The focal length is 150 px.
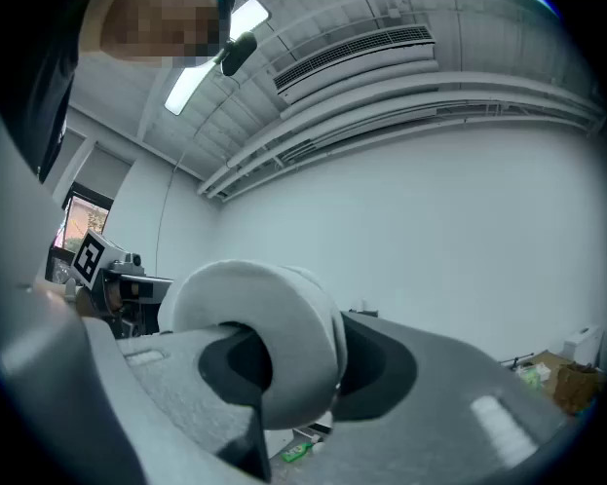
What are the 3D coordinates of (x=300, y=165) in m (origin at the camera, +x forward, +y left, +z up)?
(1.523, 0.033, 0.863)

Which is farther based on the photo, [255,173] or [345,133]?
[255,173]

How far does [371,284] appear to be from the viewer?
0.915 m

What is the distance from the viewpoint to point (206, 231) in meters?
2.170

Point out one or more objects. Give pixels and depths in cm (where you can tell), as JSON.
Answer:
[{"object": "holder", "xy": [361, 313]}, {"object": "roll", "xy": [282, 334], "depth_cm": 6.9}]

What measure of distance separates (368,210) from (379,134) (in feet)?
2.679

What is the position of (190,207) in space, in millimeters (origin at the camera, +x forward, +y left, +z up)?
(1990, 1813, 549)

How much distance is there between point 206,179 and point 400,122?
2.723 meters

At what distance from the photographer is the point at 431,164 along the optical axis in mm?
874

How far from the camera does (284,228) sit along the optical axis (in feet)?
4.833

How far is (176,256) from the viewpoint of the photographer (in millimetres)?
1723

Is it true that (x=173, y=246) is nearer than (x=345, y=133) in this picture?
No

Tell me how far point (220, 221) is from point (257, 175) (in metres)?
1.006

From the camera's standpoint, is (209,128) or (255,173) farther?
(255,173)

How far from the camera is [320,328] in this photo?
69mm

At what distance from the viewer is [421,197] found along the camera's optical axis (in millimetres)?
876

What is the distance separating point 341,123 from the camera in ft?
3.414

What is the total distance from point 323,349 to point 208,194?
9.027 ft
